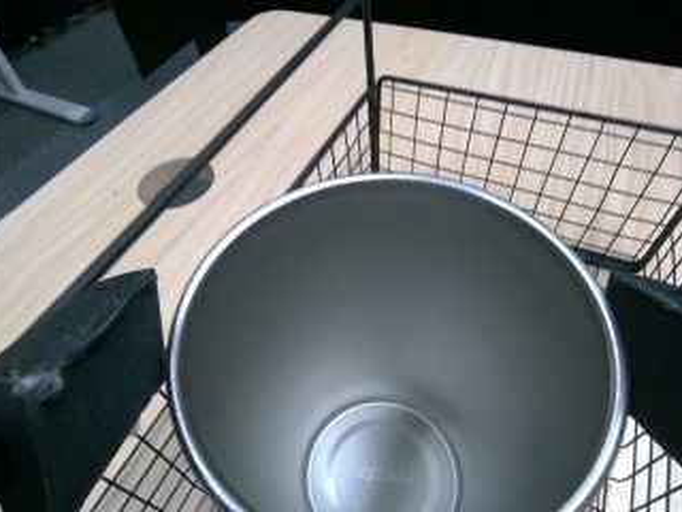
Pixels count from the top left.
<question>Tell me the distance between the camera and point (342, 30). I need it in mm. A rough figure will do.</question>
<answer>421 mm</answer>
<question>Need to know how much deeper point (337, 39) is than the cup at (395, 353). I need it in mm. A rough figure will do.</question>
<answer>253 mm</answer>
<question>For point (67, 218) and point (521, 75), whose distance to the camera is larger?</question>
<answer>point (521, 75)</answer>
<question>Need the farther of point (555, 304) and point (207, 120) from the camera.</question>
<answer>point (207, 120)</answer>
<question>What is the depth value of point (354, 446) (mm)? A rough figure will do.</question>
<answer>182 mm</answer>
